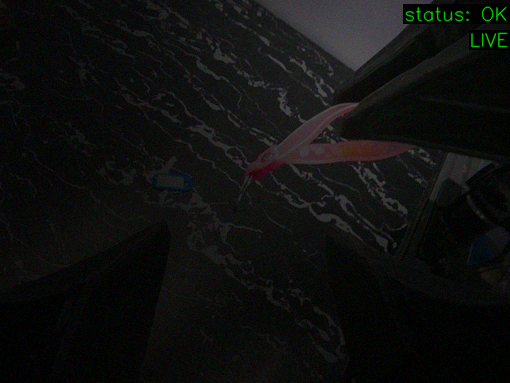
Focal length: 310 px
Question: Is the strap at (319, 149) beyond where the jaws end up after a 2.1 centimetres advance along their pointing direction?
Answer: yes

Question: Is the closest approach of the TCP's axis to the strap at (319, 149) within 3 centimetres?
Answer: no

